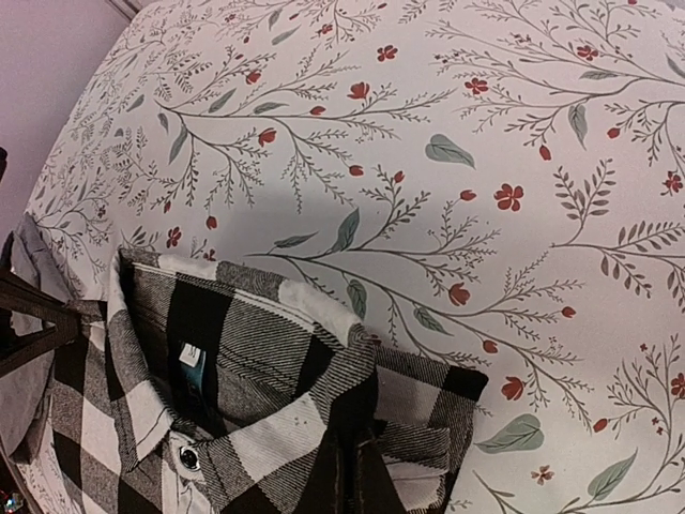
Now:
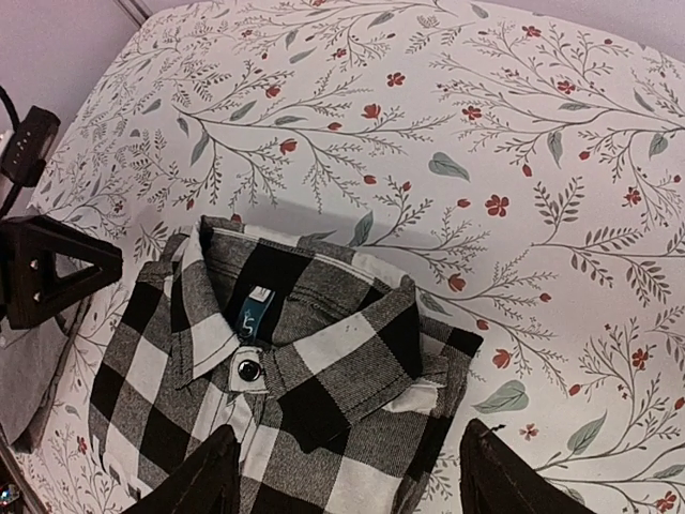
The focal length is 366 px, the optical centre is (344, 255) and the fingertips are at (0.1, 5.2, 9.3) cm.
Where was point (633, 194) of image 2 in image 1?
[673, 180]
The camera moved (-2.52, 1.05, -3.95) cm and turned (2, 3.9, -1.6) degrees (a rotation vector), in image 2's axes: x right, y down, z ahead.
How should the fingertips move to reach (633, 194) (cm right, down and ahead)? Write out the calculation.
In image 1: (673, 180)
Lens distortion: too large to triangulate
Depth ~ 20.3 cm
Right of the camera ~ 20.7 cm
Down from the camera ~ -4.4 cm
Offset = (right, down, depth) - fingertips = (20.7, -4.4, 20.3) - (0.1, 5.2, 9.3) = (20.6, -9.6, 11.0) cm
If I closed now, would that point be between the fingertips? no
